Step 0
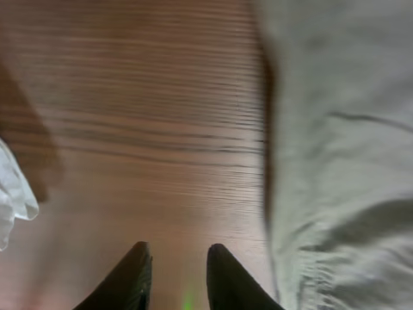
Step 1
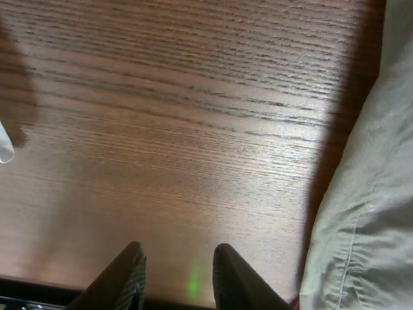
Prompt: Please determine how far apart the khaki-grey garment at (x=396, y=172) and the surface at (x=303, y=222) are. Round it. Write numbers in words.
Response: seven centimetres

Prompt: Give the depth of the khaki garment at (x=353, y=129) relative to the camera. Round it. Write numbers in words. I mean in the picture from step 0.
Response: fourteen centimetres

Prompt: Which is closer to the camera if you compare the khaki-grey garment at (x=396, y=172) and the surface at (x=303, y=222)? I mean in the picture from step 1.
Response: the khaki-grey garment at (x=396, y=172)

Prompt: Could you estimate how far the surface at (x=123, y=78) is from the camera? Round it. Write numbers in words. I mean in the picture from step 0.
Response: thirteen centimetres

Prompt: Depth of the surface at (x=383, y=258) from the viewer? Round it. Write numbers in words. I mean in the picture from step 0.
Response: nineteen centimetres

